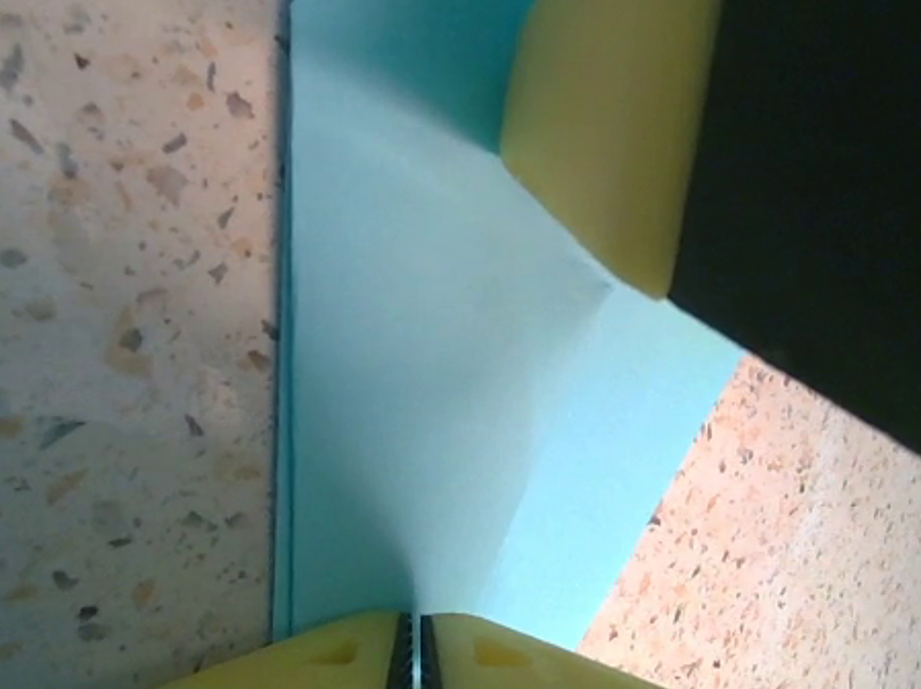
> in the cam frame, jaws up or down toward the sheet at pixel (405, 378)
Up
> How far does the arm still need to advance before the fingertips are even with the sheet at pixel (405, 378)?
12 mm
